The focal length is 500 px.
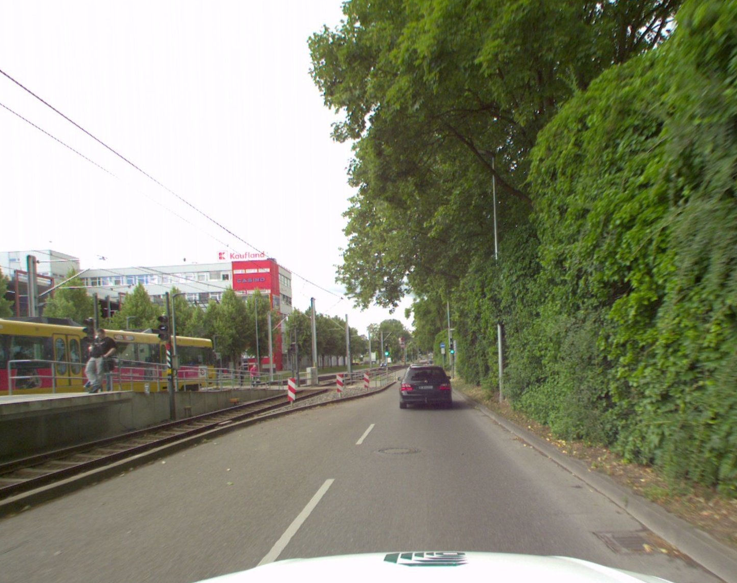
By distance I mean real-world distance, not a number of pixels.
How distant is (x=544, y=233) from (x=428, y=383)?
8.46 metres

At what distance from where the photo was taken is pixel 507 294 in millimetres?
12257

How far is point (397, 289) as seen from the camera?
27.4 m

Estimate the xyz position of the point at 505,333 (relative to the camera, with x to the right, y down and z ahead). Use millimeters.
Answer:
(4494, 1352, 15704)

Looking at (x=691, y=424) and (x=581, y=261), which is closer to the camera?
(x=691, y=424)

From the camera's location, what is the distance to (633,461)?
18.5 feet

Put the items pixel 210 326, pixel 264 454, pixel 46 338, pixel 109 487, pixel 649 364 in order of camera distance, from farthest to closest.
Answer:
pixel 210 326 > pixel 46 338 > pixel 264 454 > pixel 109 487 > pixel 649 364

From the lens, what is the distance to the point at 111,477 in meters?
7.19

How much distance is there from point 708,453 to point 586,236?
273cm

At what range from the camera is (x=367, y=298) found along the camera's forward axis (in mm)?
26928

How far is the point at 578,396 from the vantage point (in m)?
7.39

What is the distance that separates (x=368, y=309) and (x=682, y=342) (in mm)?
24382

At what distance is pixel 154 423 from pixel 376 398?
9.14 metres

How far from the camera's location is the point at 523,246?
1214 centimetres

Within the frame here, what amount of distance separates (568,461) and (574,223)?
3.25m

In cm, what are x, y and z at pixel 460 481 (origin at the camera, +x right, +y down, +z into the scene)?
(118, 239, 602)

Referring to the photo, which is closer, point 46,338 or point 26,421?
point 26,421

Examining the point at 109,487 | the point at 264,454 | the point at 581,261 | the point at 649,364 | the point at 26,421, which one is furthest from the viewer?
the point at 26,421

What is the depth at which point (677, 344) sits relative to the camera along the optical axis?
14.4ft

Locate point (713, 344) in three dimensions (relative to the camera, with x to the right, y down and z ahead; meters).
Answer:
(2.98, 0.44, 3.99)

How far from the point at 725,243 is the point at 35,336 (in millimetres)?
21857

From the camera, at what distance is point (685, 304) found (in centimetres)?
422

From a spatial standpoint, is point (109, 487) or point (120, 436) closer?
point (109, 487)
